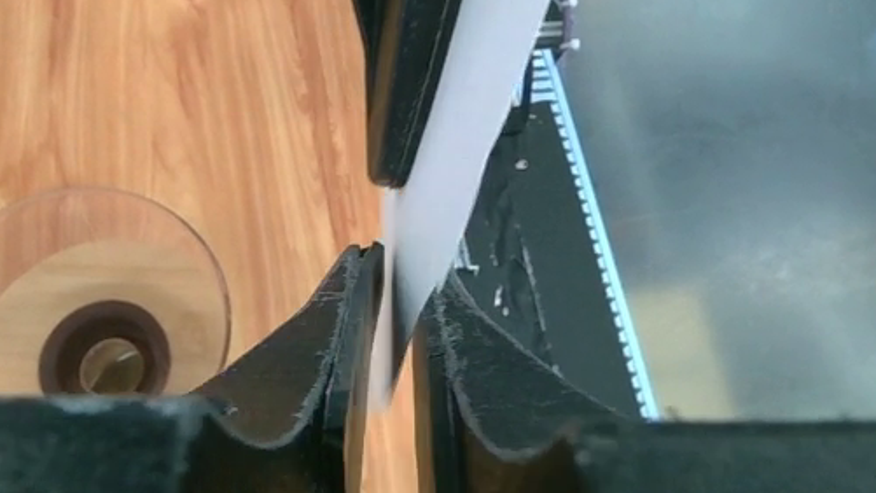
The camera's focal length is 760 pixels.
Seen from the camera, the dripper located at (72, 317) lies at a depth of 13.8 inches.
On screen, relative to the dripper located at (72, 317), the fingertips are higher.
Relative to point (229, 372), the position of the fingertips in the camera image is higher.
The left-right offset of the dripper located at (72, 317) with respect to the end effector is 5.9 inches left.
